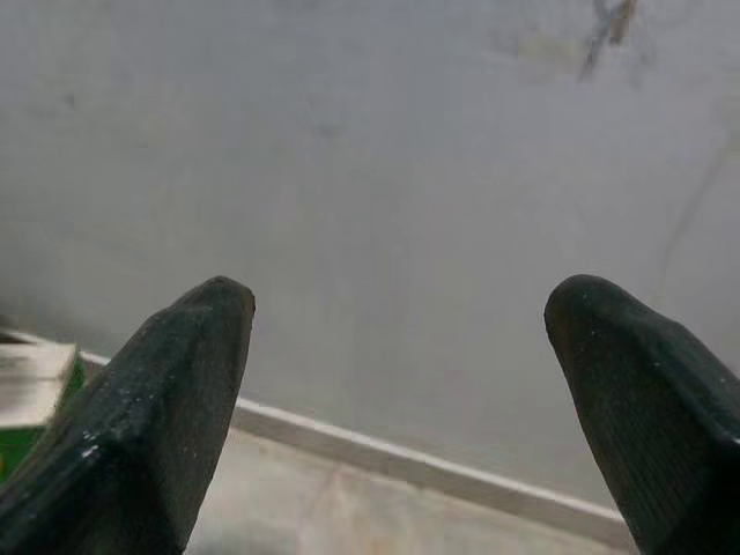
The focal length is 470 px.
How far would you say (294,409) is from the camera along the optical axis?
94.0 centimetres

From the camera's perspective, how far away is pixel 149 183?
785 millimetres

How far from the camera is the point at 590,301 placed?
8.6 cm

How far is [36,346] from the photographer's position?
0.894 m

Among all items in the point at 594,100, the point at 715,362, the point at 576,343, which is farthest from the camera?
the point at 594,100

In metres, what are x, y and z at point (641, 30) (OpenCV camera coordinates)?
(0.280, -0.248, 0.483)

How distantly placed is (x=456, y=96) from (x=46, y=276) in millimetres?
852

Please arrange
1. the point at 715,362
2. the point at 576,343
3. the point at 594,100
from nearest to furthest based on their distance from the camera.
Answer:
the point at 715,362
the point at 576,343
the point at 594,100

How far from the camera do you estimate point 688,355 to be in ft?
0.216

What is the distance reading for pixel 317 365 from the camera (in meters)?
0.855

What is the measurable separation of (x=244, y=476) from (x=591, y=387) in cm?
96.3

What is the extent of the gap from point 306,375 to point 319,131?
1.505ft

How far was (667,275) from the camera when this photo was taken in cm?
61.5

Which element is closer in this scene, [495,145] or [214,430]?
[214,430]

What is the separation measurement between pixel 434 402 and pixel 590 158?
48.1 centimetres

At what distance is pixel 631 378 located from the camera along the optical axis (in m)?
0.071

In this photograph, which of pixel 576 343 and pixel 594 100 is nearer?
pixel 576 343

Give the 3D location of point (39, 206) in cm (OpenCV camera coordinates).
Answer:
(-59.7, -11.6, 84.5)

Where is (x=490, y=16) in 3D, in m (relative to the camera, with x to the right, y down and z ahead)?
(0.131, -0.275, 0.506)

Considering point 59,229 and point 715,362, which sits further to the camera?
point 59,229

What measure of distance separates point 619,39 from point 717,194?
0.221 meters

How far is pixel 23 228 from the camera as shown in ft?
2.865

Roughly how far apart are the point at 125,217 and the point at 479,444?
75.3 centimetres
